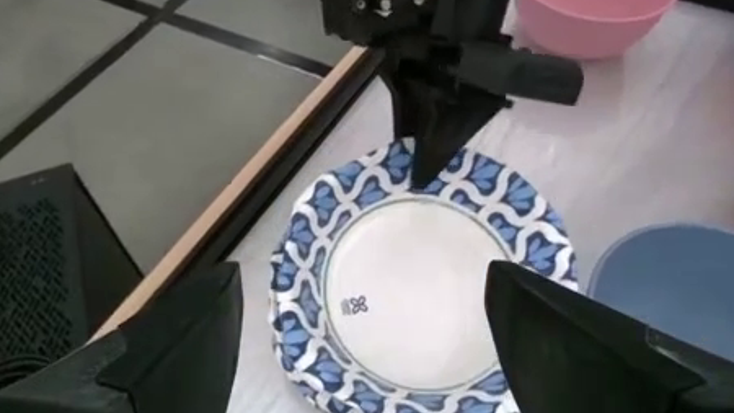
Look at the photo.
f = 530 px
Query: Which one is farther, camera-wise: the spot at column 10, row 369 or the spot at column 649, row 353? Reply in plain English.
Result: The spot at column 10, row 369 lies farther out.
Query: How do the spot at column 437, row 412 and the spot at column 690, row 309 compare, which is closer to the camera? Reply in plain English.
Result: The spot at column 437, row 412 sits closer.
Query: distance camera the spot at column 315, row 41
I need it in centimeters. Reply in plain English.
Result: It's 192.2 centimeters away.
Query: What's farther from the viewpoint: the spot at column 82, row 206 or the spot at column 512, row 119? Reply in plain English.
Result: The more distant is the spot at column 82, row 206.
